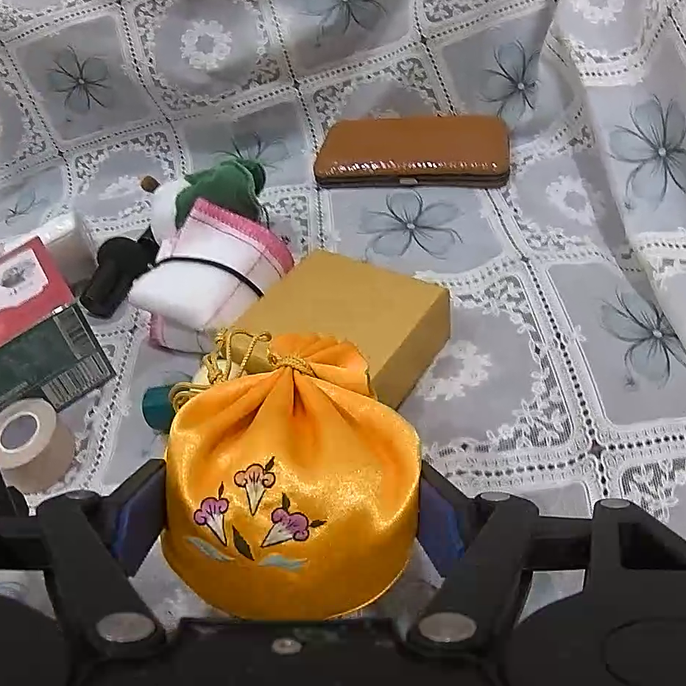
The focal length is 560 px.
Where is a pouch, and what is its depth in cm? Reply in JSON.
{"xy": [291, 478], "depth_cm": 11.6}
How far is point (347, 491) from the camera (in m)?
0.114
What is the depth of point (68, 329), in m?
0.282
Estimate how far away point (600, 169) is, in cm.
33.0
